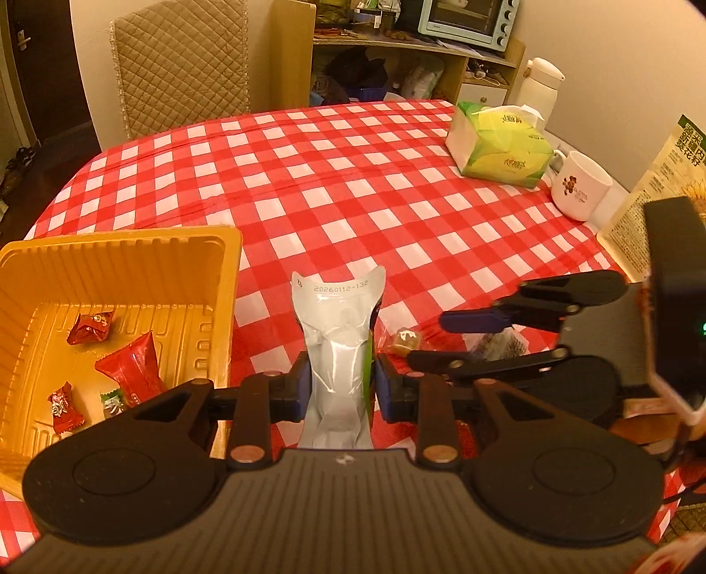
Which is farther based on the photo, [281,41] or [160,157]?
[281,41]

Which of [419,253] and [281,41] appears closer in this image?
[419,253]

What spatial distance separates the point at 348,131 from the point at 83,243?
39.3cm

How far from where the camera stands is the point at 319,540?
0.039 m

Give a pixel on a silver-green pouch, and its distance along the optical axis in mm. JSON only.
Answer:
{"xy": [339, 348], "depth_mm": 142}

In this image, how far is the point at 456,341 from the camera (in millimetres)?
261

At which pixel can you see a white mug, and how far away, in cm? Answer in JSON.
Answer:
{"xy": [580, 189], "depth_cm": 36.5}

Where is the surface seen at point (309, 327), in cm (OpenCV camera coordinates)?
(-1.6, 2.2, 14.8)

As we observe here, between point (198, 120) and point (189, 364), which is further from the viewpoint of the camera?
point (198, 120)

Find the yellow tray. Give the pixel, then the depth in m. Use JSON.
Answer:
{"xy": [133, 247], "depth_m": 0.215}

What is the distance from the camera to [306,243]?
12.36 inches

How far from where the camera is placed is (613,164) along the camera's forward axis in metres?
0.813

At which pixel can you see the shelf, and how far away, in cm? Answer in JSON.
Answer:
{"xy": [420, 46], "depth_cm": 83.5}

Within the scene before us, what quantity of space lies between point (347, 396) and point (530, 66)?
22.49 inches

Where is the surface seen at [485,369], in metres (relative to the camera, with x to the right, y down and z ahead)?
(0.076, 0.049, 0.162)

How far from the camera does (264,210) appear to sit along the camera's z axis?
33.5cm

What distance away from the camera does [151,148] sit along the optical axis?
396 mm

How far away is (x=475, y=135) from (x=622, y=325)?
32.9 centimetres

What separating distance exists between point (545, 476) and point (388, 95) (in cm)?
128.4

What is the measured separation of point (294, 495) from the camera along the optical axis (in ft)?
0.161

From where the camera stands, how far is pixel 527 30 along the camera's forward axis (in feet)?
2.858
